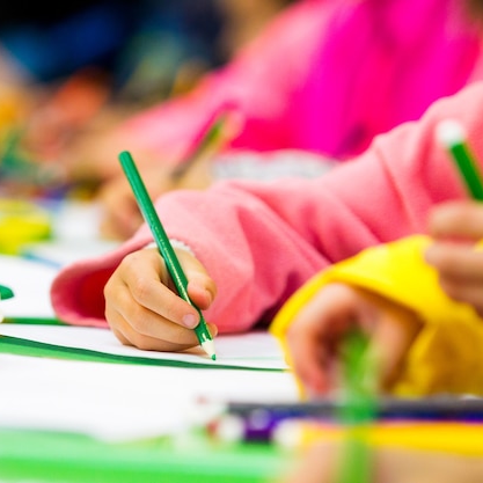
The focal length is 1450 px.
Operator: Can you tell how far the green pencil in background at pixel <166, 248> is from the camera (millimetres)? Return JSON.
Robot: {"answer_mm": 946}
Operator: Can you tell how far the point at <140, 292> is from the camera (millimetres)? Return JSON.
Robot: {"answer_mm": 925}
Operator: Can you tell how far the point at <217, 234> is from the camera (millimetres)? Return JSON.
Robot: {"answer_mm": 1023}
